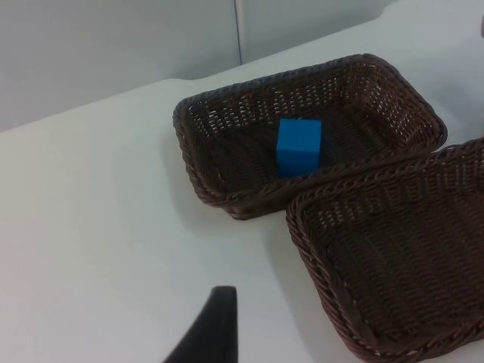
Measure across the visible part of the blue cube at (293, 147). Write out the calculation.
Physical size ≈ 4.8 cm
Endpoints: (276, 147), (319, 149)
Size in pixels = √((319 - 276)² + (149 - 147)²) = 43 px
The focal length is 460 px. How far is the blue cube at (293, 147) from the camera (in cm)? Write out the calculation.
Distance from the camera = focal length · physical size / size in pixels = 460 · 4.8 / 43 = 51.3 cm
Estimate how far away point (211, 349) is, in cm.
10.1
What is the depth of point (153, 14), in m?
0.669
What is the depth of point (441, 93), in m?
0.671
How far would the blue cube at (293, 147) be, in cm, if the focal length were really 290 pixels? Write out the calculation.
Distance from the camera = focal length · physical size / size in pixels = 290 · 4.8 / 43 = 32.4 cm
